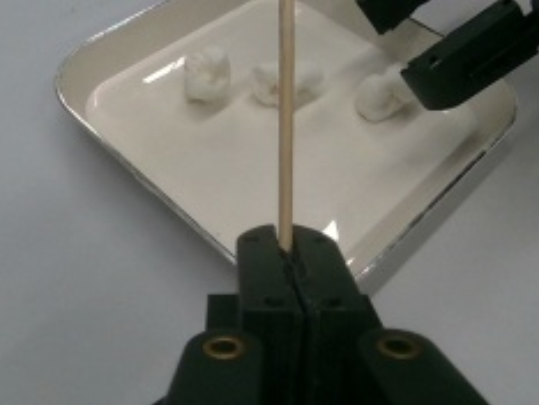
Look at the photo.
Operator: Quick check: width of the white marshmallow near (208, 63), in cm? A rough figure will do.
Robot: 2 centimetres
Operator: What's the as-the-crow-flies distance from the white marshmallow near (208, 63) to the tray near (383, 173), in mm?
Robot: 84 millimetres
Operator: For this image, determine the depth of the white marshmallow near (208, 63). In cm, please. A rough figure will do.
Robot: 20 centimetres
